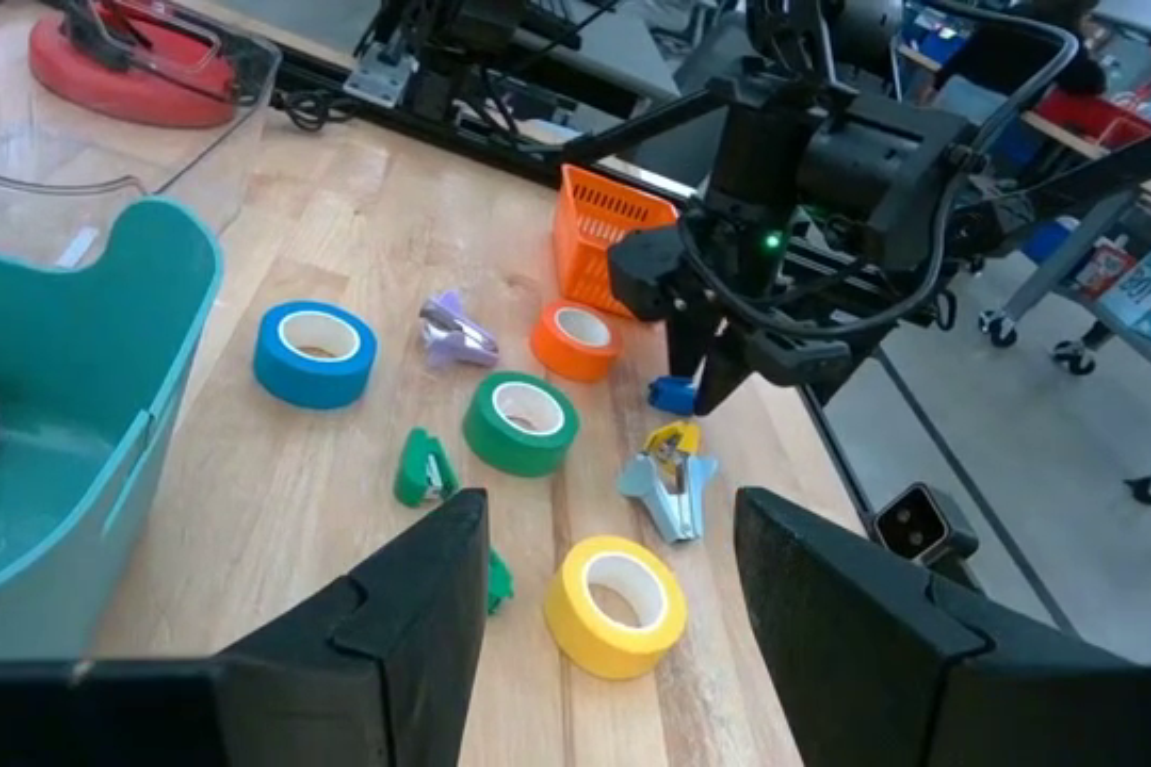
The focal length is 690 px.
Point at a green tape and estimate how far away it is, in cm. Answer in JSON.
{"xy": [523, 422], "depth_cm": 38.6}
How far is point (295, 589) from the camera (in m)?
0.28
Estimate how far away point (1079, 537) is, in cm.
246.4
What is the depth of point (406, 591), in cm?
7.1
